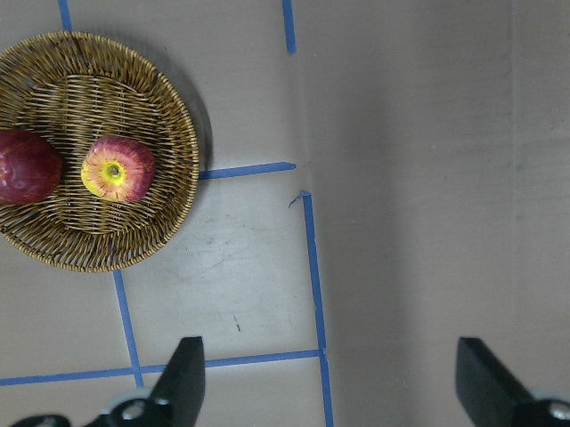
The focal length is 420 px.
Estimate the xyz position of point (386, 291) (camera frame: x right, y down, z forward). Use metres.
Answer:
(0.114, 0.094, 0.502)

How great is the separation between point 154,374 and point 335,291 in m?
0.252

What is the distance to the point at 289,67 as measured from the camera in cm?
45.0

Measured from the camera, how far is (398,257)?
0.494 metres

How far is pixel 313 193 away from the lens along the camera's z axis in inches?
18.86

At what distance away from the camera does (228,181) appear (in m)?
0.476

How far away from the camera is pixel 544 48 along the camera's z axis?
44.3 cm

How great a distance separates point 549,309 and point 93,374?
57.4 centimetres

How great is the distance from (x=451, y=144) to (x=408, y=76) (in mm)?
90

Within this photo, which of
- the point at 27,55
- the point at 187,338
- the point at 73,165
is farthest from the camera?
the point at 73,165

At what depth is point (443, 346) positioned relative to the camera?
20.35 inches

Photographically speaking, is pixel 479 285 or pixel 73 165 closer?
pixel 73 165

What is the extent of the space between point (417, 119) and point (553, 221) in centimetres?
20.4

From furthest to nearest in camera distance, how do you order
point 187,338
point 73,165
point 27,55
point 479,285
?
point 479,285
point 73,165
point 27,55
point 187,338

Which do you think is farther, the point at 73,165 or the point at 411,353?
the point at 411,353

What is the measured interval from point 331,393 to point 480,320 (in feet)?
0.678

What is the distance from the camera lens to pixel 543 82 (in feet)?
1.477

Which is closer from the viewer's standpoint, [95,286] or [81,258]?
[81,258]

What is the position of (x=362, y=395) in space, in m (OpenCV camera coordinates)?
(0.088, 0.232, 0.529)

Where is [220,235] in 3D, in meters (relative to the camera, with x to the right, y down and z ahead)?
(-0.085, 0.026, 0.489)

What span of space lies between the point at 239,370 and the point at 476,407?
0.443m

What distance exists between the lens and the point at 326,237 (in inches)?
19.25

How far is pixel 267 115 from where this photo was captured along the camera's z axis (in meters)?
0.461
